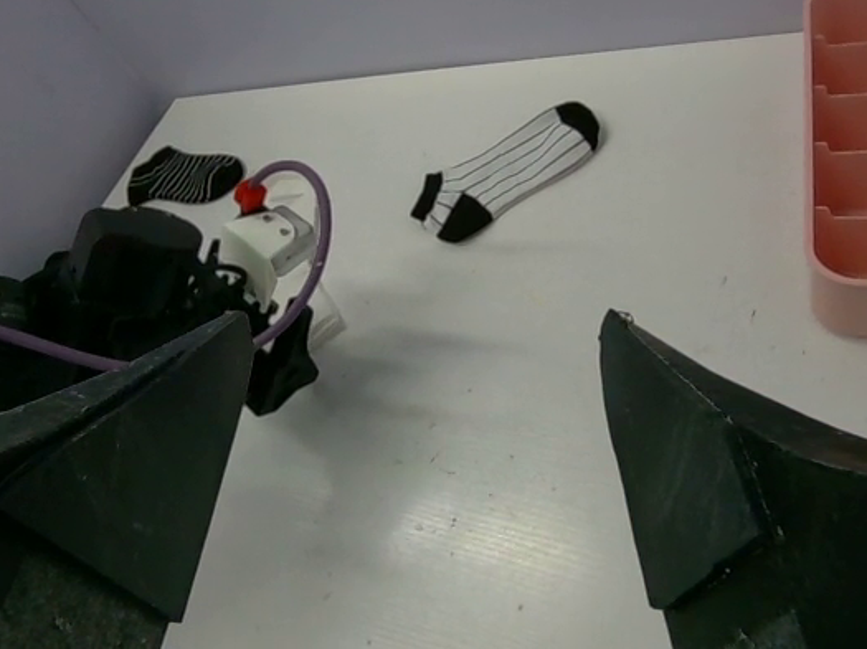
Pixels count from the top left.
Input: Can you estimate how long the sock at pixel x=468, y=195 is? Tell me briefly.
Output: The estimated length of the sock at pixel x=468, y=195 is 19.7 cm.
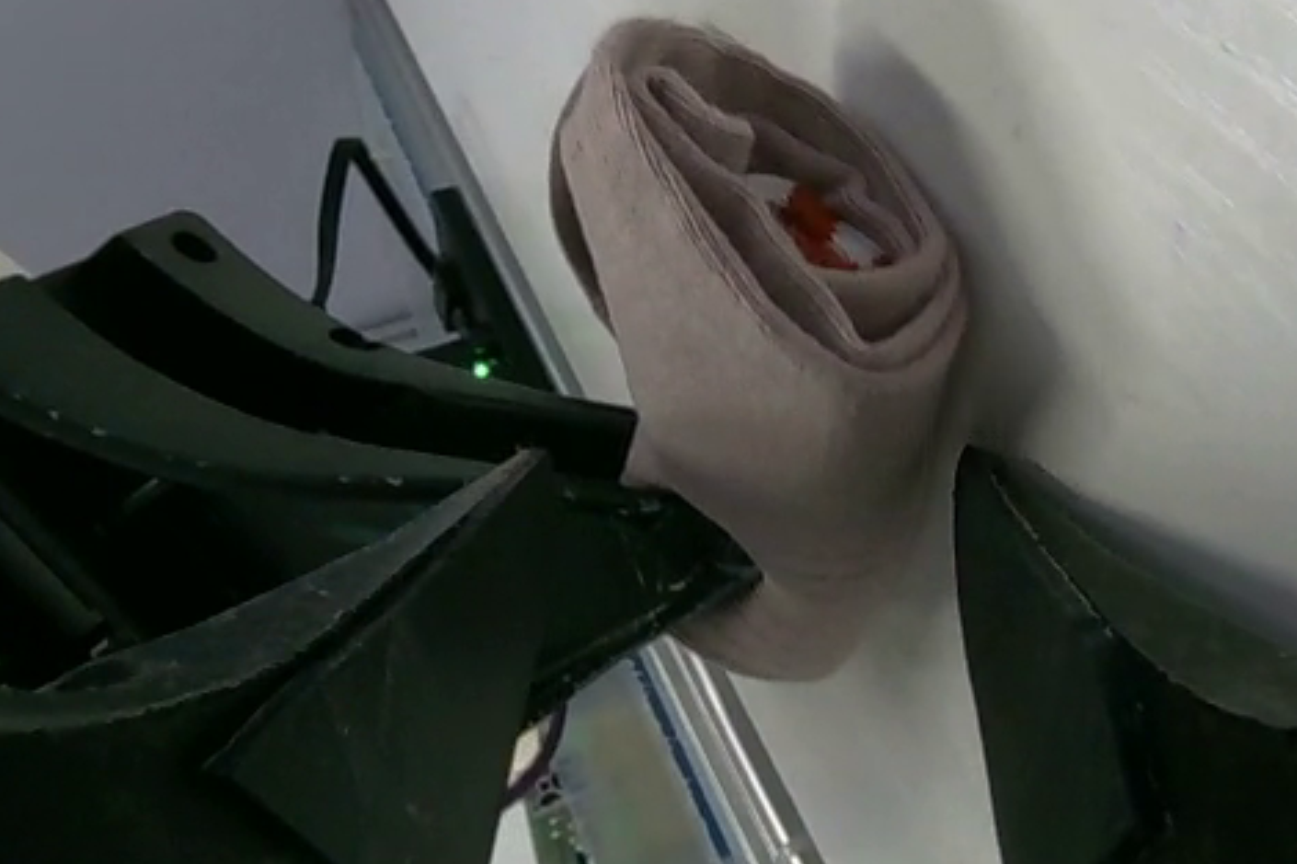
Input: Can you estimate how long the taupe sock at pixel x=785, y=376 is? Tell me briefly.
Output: The estimated length of the taupe sock at pixel x=785, y=376 is 9.1 cm.
